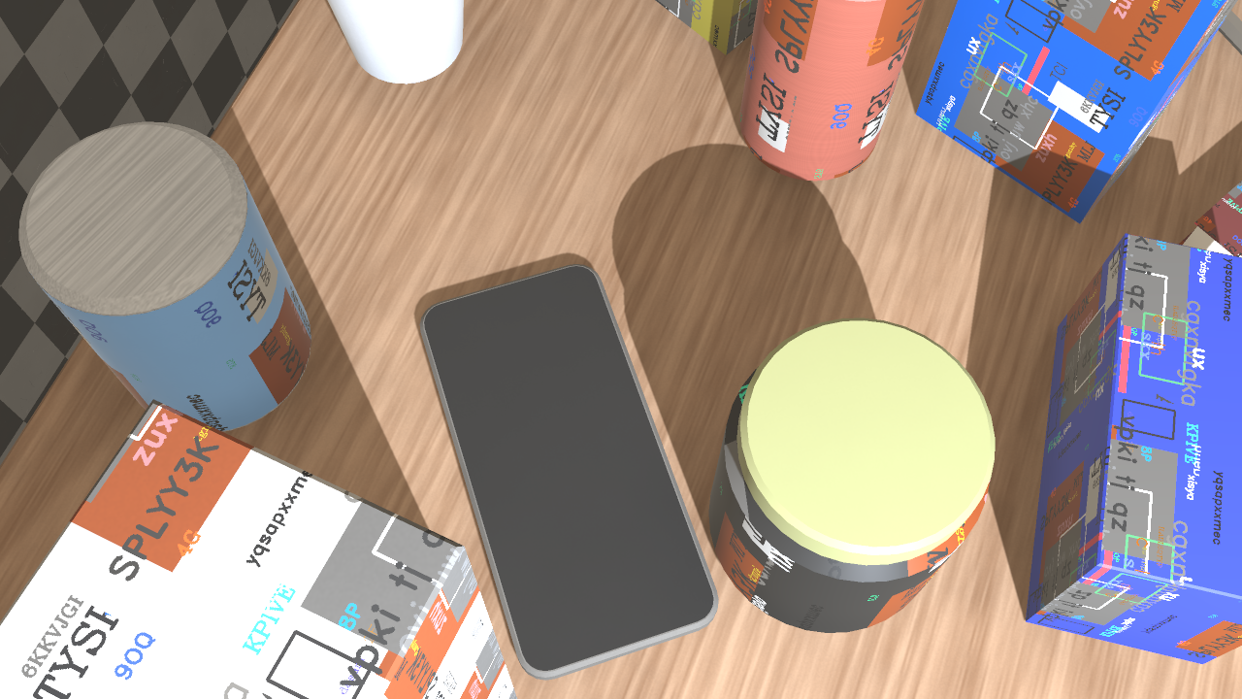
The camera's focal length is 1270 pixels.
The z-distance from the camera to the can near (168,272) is sixteen inches.
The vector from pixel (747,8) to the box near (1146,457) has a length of ten inches.
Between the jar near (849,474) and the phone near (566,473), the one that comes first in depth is the jar.
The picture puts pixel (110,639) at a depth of seven inches.
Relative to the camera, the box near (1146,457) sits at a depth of sixteen inches.
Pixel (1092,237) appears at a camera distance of twenty-one inches.
